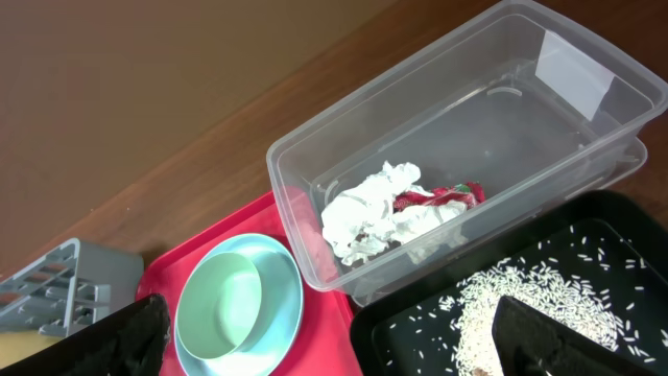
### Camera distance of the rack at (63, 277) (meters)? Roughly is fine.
0.48 m

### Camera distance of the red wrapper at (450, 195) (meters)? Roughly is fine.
0.35 m

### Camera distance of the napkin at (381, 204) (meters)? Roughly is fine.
0.37 m

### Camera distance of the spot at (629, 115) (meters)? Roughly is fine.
0.29 m

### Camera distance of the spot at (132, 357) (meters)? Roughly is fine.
0.08 m

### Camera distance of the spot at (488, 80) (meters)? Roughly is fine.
0.42 m

